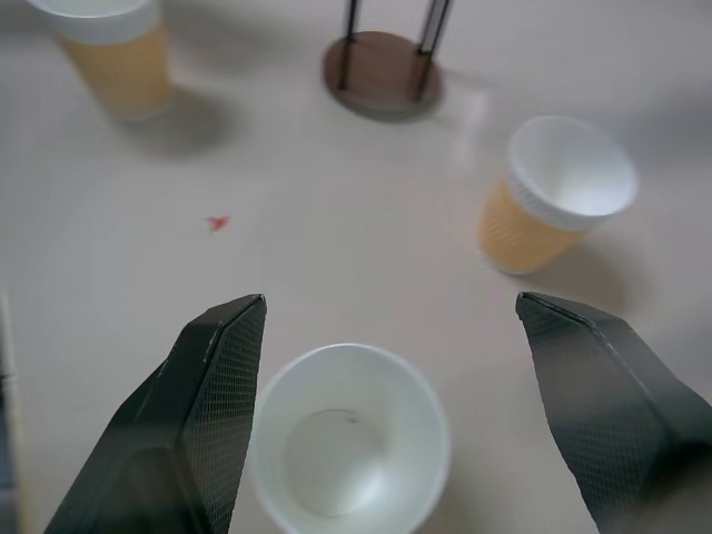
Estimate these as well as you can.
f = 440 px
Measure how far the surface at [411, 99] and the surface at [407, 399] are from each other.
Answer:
25.8 centimeters.
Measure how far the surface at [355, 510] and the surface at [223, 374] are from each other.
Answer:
17.9 centimeters.
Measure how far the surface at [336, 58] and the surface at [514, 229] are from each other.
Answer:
21.6 centimeters.
